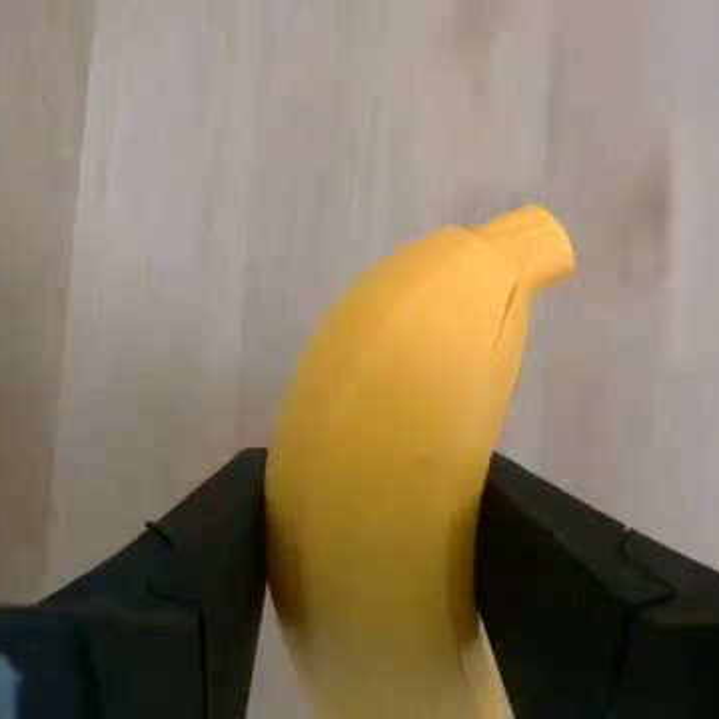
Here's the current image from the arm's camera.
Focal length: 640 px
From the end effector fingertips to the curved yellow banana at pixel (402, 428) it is 0.024 metres.
